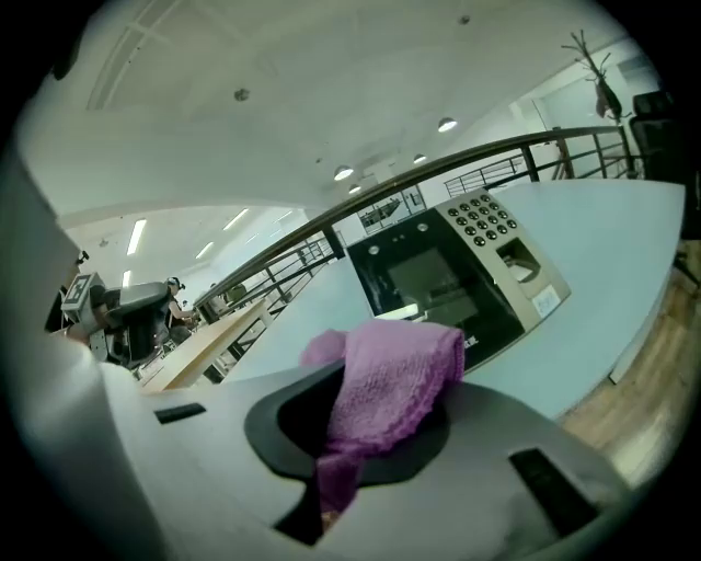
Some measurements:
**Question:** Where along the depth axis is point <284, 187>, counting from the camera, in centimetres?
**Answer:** ~358.0 cm

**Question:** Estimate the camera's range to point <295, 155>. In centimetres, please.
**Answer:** ~334.9 cm

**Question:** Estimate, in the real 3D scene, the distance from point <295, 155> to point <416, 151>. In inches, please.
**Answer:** ~170.2 in

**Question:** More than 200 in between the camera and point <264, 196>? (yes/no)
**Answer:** No

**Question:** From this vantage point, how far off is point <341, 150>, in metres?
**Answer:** ~3.963 m

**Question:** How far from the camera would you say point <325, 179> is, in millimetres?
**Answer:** ~4987 mm

